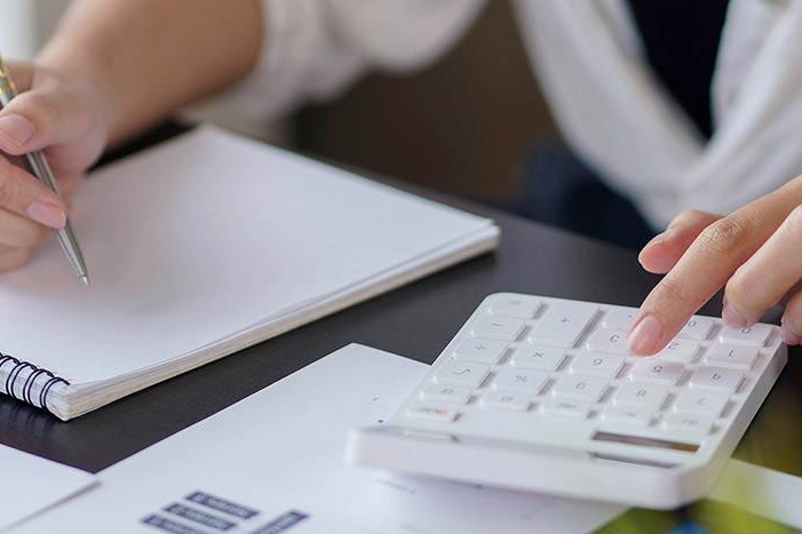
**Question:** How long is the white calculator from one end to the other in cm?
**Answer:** I'd put the white calculator at 13.3 cm.

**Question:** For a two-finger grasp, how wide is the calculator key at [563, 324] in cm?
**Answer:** The calculator key at [563, 324]: about 1.6 cm.

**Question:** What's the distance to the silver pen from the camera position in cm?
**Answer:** Around 74.8 cm.

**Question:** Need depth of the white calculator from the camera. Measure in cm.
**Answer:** 60.7 cm or so.

